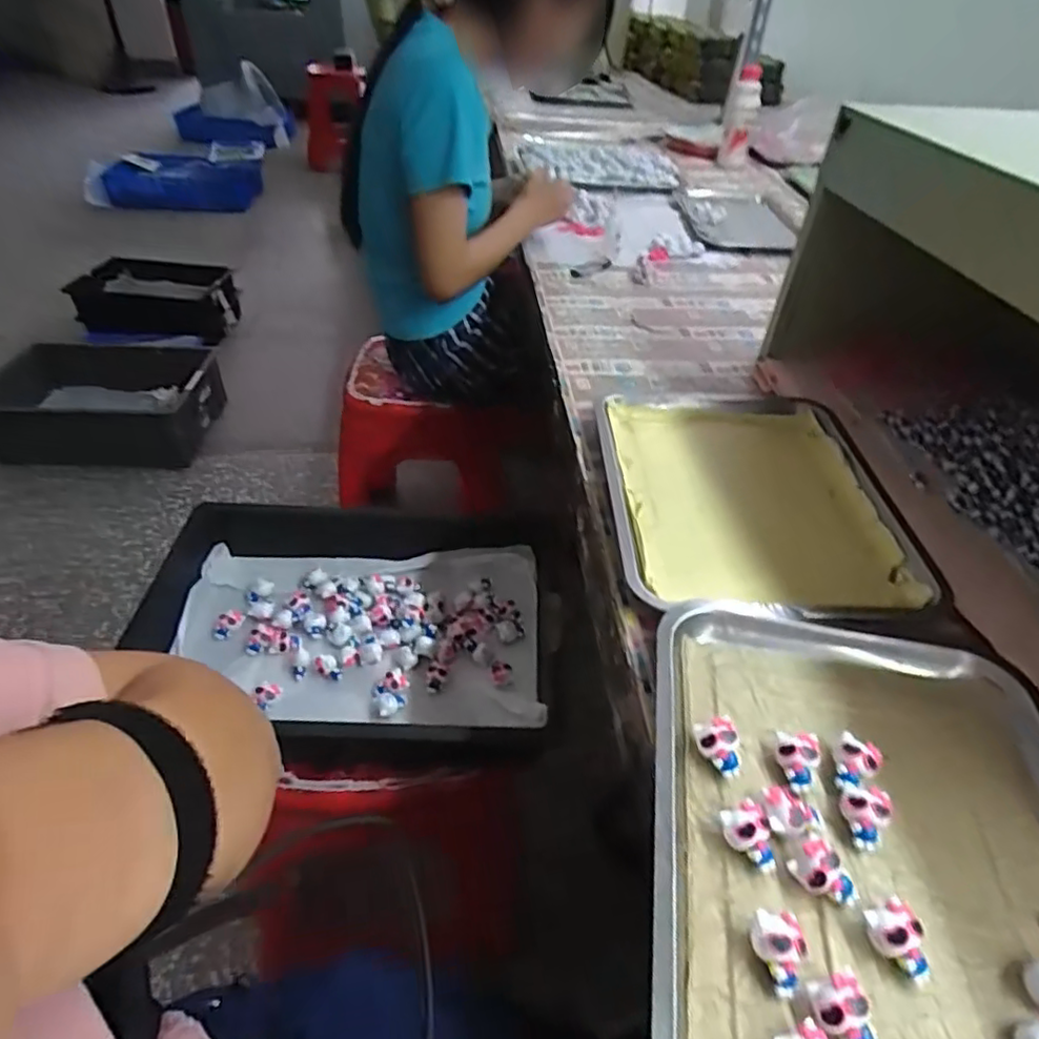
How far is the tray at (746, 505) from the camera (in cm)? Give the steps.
Endpoints: (622, 569), (931, 573)
True span ≈ 29.9 cm
Apparent span = √((931 - 622)² + (573 - 569)²) = 309 px
Focal length ≈ 650 px
Distance from the camera = focal length · true span / apparent span = 650 · 29.9 / 309 = 62.9 cm
